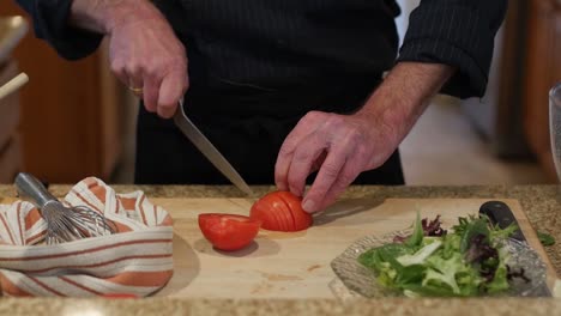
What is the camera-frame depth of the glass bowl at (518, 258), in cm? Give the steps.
Edges: (330, 264), (543, 262)
Actual span across the view ≈ 23.0 cm
Apparent span = √((543 − 330)² + (264 − 262)²) = 213 px
Focal length ≈ 1250 px
Distance = focal length × actual span ÷ apparent span = 1250 × 23.0 ÷ 213 = 135.0 cm
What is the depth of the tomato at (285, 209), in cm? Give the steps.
Edges: (249, 212), (312, 217)
Actual span across the view ≈ 7.6 cm
Apparent span = √((312 − 249)² + (217 − 212)²) = 63 px
Distance = focal length × actual span ÷ apparent span = 1250 × 7.6 ÷ 63 = 150.8 cm
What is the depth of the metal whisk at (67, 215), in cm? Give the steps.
Edges: (15, 178), (114, 233)
Actual span across the view ≈ 12.4 cm
Apparent span = √((114 − 15)² + (233 − 178)²) = 113 px
Distance = focal length × actual span ÷ apparent span = 1250 × 12.4 ÷ 113 = 137.2 cm
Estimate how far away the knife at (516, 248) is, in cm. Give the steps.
Edges: (498, 200), (533, 296)
Actual span across the view ≈ 12.3 cm
Apparent span = √((533 − 498)² + (296 − 200)²) = 102 px
Distance = focal length × actual span ÷ apparent span = 1250 × 12.3 ÷ 102 = 150.7 cm
